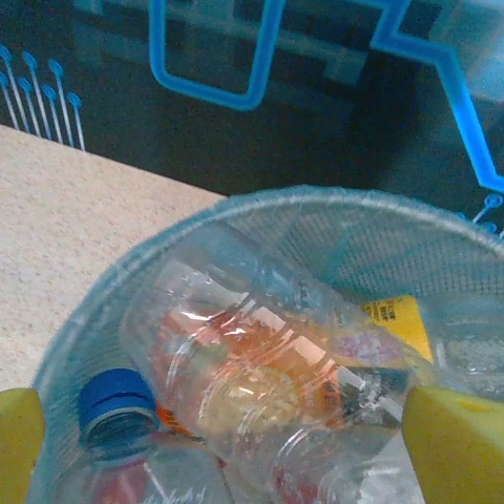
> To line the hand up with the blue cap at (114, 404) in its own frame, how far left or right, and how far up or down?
left 1.6 in and down 1.8 in
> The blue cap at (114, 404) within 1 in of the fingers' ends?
no
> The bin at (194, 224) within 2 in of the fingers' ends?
no
